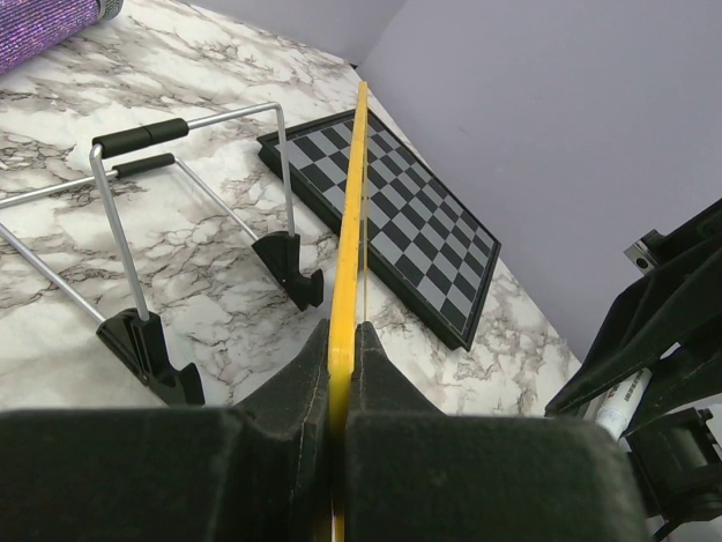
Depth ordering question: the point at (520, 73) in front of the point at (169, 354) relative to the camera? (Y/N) N
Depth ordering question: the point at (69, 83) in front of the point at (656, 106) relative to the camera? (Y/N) Y
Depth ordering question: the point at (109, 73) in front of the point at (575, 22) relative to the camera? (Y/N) Y
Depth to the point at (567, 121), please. 71.6cm
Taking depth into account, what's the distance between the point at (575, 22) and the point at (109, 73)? 65.7cm
